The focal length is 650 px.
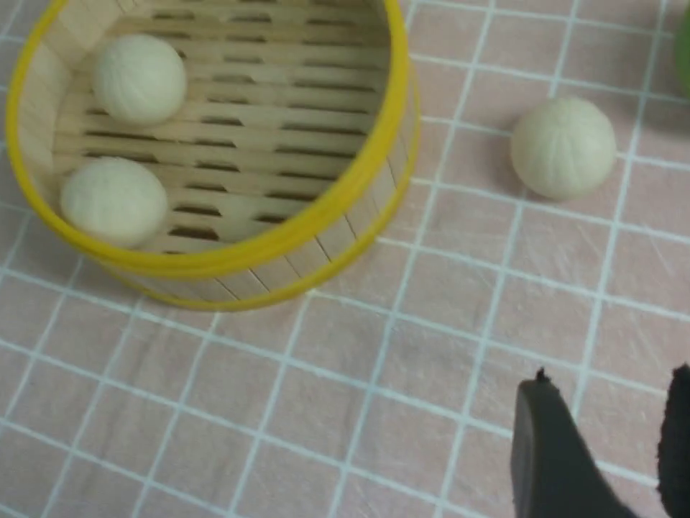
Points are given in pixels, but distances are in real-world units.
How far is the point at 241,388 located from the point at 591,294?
186 mm

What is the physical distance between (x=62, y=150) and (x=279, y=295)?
0.535 feet

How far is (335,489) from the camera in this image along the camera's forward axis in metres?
0.316

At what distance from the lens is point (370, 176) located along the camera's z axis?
1.019ft

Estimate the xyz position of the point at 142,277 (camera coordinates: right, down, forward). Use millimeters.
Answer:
(-101, 9, 327)

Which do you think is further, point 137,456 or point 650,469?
point 137,456

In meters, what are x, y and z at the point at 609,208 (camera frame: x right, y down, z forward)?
(0.137, -0.026, 0.339)

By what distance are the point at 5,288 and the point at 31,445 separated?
100mm

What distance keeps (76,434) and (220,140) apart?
180mm

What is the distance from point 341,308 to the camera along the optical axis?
34.9 cm

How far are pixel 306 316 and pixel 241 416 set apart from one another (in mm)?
62

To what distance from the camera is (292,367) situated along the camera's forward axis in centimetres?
34.3

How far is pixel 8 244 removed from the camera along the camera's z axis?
0.412 metres

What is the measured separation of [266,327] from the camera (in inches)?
13.93

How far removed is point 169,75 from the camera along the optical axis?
365 mm

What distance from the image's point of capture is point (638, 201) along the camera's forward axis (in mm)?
337

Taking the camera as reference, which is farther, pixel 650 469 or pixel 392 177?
pixel 392 177

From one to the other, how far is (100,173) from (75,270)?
8.7cm

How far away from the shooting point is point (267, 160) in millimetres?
362

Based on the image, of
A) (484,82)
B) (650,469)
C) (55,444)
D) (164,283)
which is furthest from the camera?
(484,82)

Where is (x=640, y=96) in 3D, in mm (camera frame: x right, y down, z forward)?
(161, -89, 358)

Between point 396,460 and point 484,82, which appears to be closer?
point 396,460

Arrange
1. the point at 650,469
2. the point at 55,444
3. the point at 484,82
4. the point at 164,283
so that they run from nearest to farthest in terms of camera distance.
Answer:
the point at 650,469
the point at 164,283
the point at 55,444
the point at 484,82
